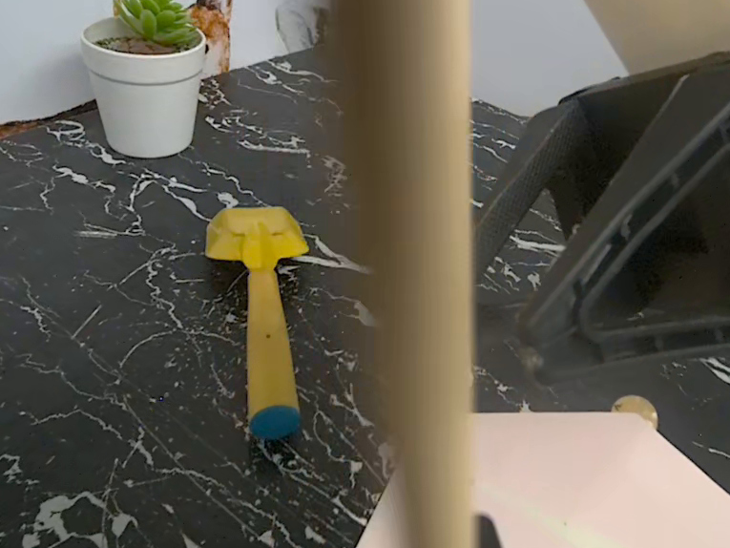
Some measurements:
Input: Which sits in front relative to the camera, the surface at 296,241 or the surface at 271,8? Answer in a sentence.
Output: Looking at the surface at 296,241 and the surface at 271,8, the camera sits closer to the surface at 296,241.
Input: The surface at 296,241 is how far from the surface at 354,479 in cm? Answer in a sentence.
Output: A string stretched from the surface at 354,479 to the surface at 296,241 would measure 16.3 cm.
Input: Depth check: which is nearer the camera, the surface at 323,324 or the surface at 128,195? Answer in a sentence.
Output: Weighing the surface at 323,324 against the surface at 128,195 for camera distance, the nearer is the surface at 323,324.
